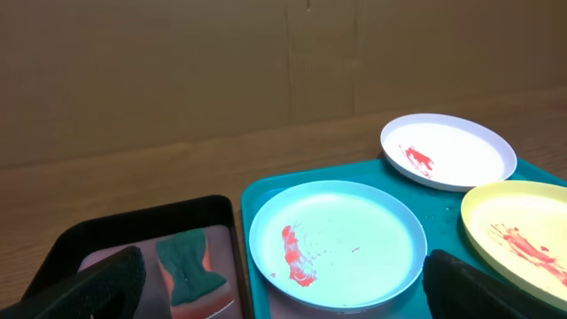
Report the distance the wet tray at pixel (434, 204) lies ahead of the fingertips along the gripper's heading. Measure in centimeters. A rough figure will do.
approximately 23 cm
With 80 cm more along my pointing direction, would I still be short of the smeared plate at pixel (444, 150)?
nope
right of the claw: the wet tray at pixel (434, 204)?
yep
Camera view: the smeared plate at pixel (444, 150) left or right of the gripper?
right
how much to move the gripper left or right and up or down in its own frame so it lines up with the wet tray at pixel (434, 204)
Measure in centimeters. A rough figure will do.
right: 19 cm / down: 14 cm
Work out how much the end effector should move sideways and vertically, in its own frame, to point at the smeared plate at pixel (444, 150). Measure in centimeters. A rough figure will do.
right: 25 cm / down: 11 cm
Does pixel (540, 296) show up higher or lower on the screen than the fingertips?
lower
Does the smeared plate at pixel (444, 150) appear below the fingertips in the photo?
nope
